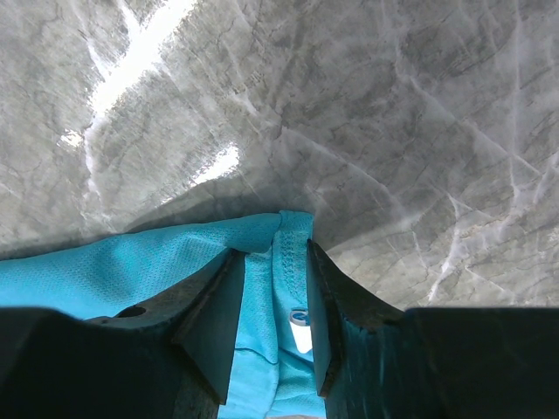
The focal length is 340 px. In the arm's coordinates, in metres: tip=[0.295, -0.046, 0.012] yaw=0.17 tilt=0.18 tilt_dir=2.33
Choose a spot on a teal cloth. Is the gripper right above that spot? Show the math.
Teal cloth: pixel (93, 279)
Where the gripper would land: (274, 250)
Error right in the picture ≈ -0.081 m
Error up in the picture ≈ -0.013 m
Picture right, in the arm's axes = (cos(yaw), sin(yaw)) = (cos(0.17), sin(0.17)) = (0.986, 0.169)
Picture up, in the arm's axes = (-sin(yaw), cos(yaw)) = (-0.169, 0.986)
Move = error right × picture right + error up × picture up = -0.081 × (0.986, 0.169) + (-0.013) × (-0.169, 0.986) = (-0.078, -0.027) m
Target = tip + move = (0.295, -0.046) + (-0.078, -0.027) = (0.217, -0.073) m
Length of the move = √((-0.078)² + (-0.027)²) = 0.083 m
Lined up (within 0.02 m)? 0.083 ≥ 0.02, so no
